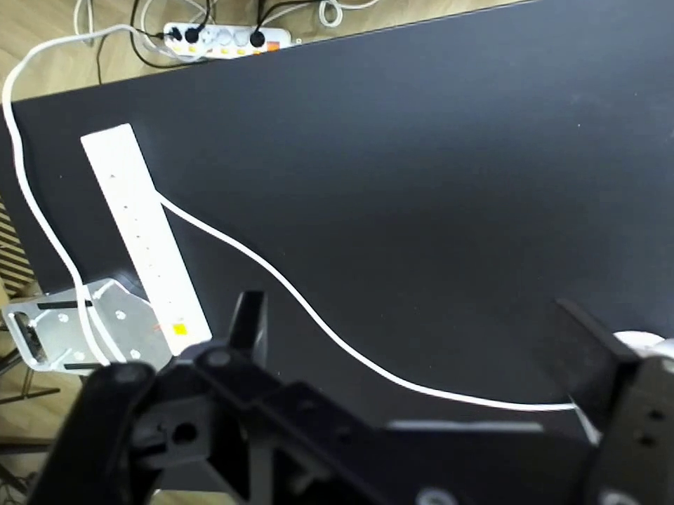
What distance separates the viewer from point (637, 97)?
0.542 meters

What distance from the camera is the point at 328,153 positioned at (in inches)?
24.30

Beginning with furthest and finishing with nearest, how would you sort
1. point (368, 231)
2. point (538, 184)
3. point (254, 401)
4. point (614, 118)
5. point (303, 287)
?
point (303, 287)
point (368, 231)
point (538, 184)
point (614, 118)
point (254, 401)

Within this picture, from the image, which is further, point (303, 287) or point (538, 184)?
point (303, 287)

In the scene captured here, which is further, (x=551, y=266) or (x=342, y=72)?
(x=551, y=266)

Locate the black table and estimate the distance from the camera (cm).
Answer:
[420,176], 61.0 cm

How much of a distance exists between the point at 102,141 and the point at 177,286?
0.722 feet

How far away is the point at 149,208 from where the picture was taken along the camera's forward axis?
0.685 m

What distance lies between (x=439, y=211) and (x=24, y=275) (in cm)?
204.2

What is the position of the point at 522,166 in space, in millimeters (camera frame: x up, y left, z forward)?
(96, -206, 587)

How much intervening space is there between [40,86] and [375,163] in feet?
5.366

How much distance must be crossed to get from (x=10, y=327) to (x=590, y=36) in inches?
34.31

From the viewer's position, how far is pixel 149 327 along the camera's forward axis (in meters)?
0.742

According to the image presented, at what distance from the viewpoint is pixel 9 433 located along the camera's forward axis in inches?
97.56

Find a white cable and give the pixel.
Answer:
[307, 309]

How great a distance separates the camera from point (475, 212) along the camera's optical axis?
0.617 metres

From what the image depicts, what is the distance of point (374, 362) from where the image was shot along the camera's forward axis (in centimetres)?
73.2

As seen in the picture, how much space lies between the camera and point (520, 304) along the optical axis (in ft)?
2.164

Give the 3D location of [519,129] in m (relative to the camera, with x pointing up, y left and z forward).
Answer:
(0.134, -0.197, 0.572)

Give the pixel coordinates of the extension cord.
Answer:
[147,239]
